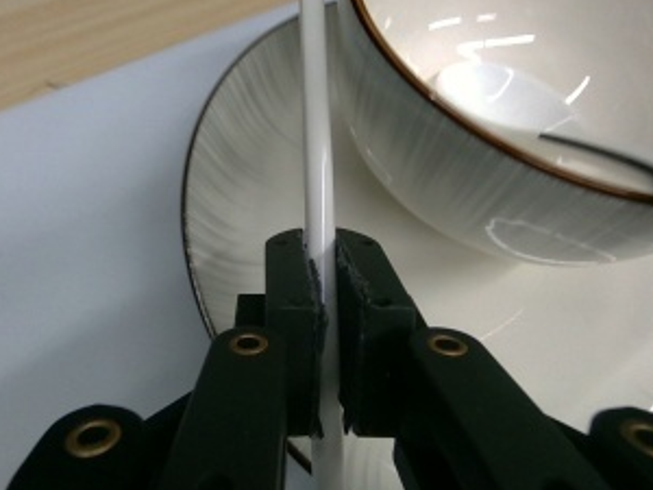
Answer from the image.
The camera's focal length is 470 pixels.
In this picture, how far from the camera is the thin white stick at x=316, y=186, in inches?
Roughly 3.8 in
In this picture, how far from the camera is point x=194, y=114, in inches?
Roughly 6.7 in
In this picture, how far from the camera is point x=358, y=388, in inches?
Roughly 3.1 in
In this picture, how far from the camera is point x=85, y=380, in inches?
Roughly 4.9 in
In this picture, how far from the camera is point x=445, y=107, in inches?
Roughly 3.6 in
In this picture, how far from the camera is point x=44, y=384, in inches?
Roughly 4.8 in
